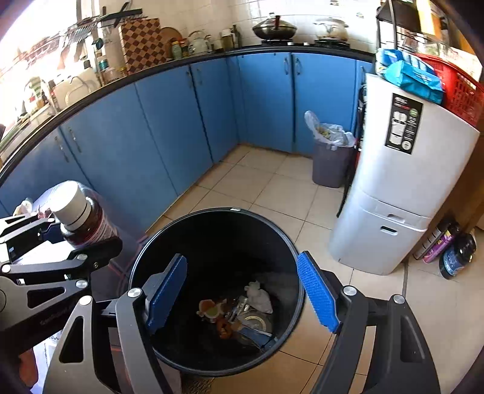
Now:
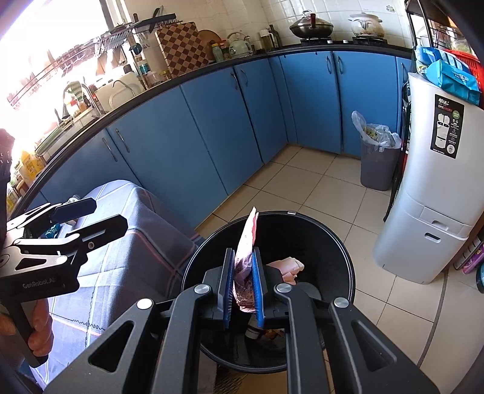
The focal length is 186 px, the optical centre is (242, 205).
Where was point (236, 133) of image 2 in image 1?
[187, 132]
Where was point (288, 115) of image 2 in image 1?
[241, 114]
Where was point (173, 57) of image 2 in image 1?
[133, 53]
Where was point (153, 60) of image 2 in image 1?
[113, 56]
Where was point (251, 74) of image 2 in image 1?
[206, 73]
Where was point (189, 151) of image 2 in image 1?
[139, 151]
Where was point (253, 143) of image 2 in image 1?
[204, 142]
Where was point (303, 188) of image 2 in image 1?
[254, 186]
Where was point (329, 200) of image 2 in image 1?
[280, 198]
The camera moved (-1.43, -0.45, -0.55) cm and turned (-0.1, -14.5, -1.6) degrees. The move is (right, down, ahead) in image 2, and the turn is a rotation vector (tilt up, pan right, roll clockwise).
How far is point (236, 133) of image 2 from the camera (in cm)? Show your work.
Match in image 1: (187, 132)
Lens distortion: too large to triangulate
Estimated depth ≈ 101.8 cm
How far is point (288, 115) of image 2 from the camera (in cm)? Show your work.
Match in image 1: (241, 114)
Lens distortion: too large to triangulate
Estimated depth ≈ 123.1 cm
